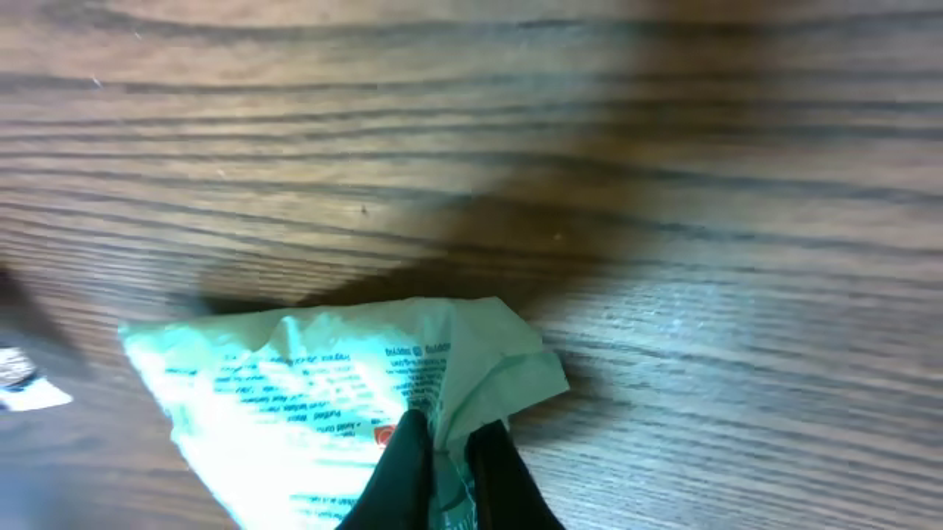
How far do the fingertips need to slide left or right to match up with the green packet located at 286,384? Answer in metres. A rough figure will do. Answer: left 0.04 m
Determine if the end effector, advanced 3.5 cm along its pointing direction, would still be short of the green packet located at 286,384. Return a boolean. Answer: false
